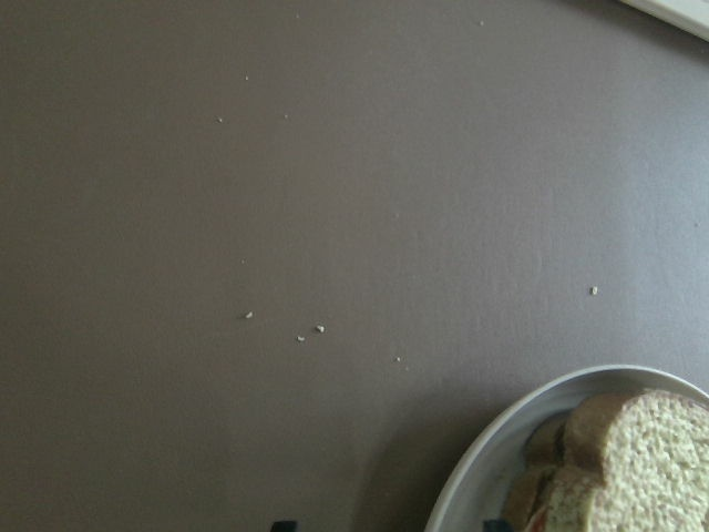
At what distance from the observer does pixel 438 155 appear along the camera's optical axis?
23.7 centimetres

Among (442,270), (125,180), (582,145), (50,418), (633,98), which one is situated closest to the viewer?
(50,418)

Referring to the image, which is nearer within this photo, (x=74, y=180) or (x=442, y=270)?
(x=74, y=180)

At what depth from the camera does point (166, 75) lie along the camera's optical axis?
20.0 centimetres

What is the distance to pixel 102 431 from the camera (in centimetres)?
17.1

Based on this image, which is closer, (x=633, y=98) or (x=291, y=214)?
(x=291, y=214)

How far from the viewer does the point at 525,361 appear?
0.23 metres

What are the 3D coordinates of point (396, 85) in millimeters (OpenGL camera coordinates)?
(19, 84, -236)

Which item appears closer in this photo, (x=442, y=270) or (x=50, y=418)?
(x=50, y=418)

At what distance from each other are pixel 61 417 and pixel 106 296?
42 millimetres

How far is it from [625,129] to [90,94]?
0.26 metres

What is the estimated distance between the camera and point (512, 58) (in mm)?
263

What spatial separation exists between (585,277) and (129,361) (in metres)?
0.21

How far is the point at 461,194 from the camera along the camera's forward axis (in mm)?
237

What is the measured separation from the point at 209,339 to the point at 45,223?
6.8 centimetres

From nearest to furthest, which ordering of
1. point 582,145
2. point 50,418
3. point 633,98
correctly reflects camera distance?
point 50,418
point 582,145
point 633,98

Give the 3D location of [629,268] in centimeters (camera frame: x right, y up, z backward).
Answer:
(14.1, 0.0, -26.5)

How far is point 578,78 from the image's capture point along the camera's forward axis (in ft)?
0.91

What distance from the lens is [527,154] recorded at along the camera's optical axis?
0.26 m

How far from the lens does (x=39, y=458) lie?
6.43 inches

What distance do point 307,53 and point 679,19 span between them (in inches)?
9.07

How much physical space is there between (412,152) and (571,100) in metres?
0.10

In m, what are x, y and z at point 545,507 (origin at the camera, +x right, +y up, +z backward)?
(0.066, -0.082, -0.177)
